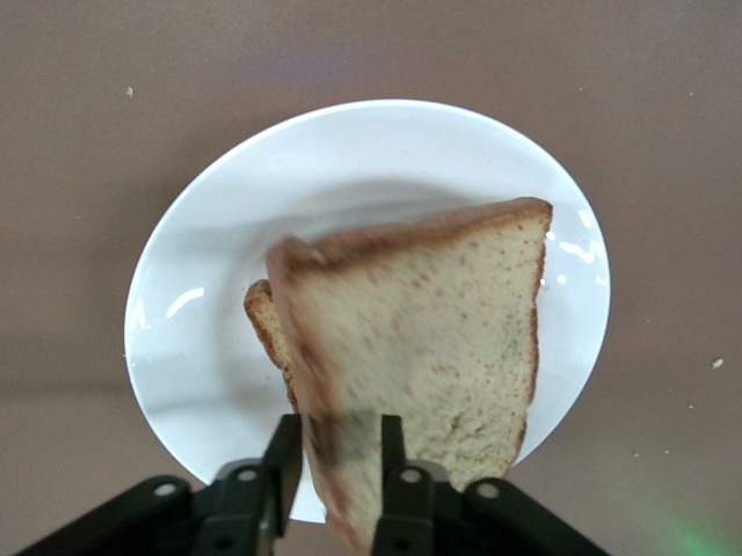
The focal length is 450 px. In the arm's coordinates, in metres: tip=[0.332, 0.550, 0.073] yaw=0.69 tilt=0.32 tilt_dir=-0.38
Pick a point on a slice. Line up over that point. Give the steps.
Slice: at (408, 319)
Spot straight below the gripper: (344, 442)
Error right in the image: about 0.026 m
Error up in the image: about 0.042 m
Image right, in the arm's axes = (cos(yaw), sin(yaw)) = (cos(0.69), sin(0.69)) = (0.771, 0.637)
Image up, in the arm's axes = (-sin(yaw), cos(yaw)) = (-0.637, 0.771)
Move = error right * image right + error up * image up = 0.026 * (0.771, 0.637) + 0.042 * (-0.637, 0.771) = (-0.007, 0.049) m
New position = tip + move = (0.332, 0.550) + (-0.007, 0.049) = (0.325, 0.599) m
Distance to move = sqrt((-0.007)^2 + 0.049^2) = 0.049 m
Lined up already (within 0.02 m)? 0.049 >= 0.02, so no
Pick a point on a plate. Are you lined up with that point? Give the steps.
Plate: at (369, 161)
Spot straight below the gripper: (344, 442)
Error right in the image: about 0.019 m
Error up in the image: about 0.092 m
Image right, in the arm's axes = (cos(yaw), sin(yaw)) = (cos(0.69), sin(0.69)) = (0.771, 0.637)
Image up, in the arm's axes = (-sin(yaw), cos(yaw)) = (-0.637, 0.771)
Move = error right * image right + error up * image up = 0.019 * (0.771, 0.637) + 0.092 * (-0.637, 0.771) = (-0.044, 0.083) m
New position = tip + move = (0.332, 0.550) + (-0.044, 0.083) = (0.288, 0.633) m
Distance to move = sqrt((-0.044)^2 + 0.083^2) = 0.094 m
Lined up (within 0.02 m)? 0.094 >= 0.02, so no
